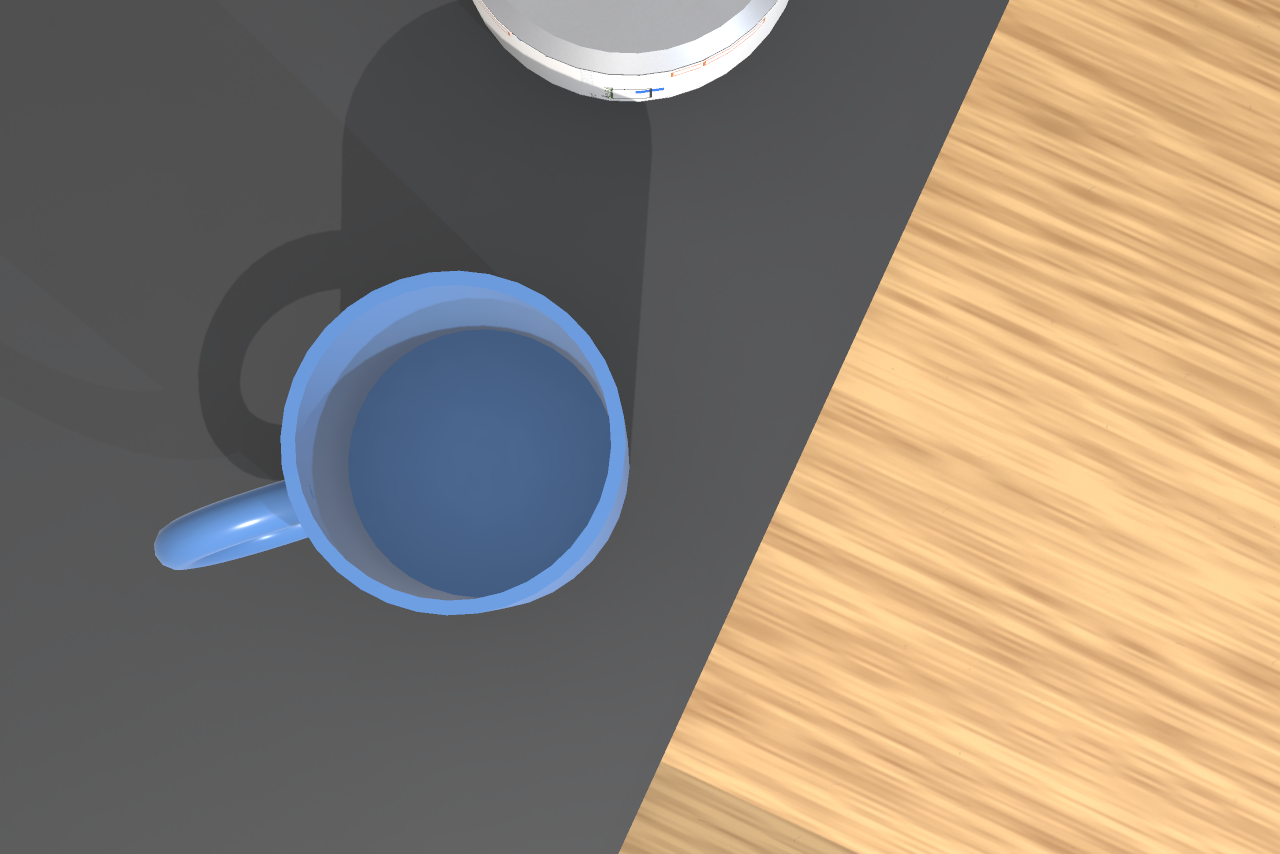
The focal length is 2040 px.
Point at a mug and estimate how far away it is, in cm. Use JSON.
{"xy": [437, 451], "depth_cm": 49.6}
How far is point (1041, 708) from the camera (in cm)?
92.8
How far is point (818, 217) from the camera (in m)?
0.503
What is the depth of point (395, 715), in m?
0.495
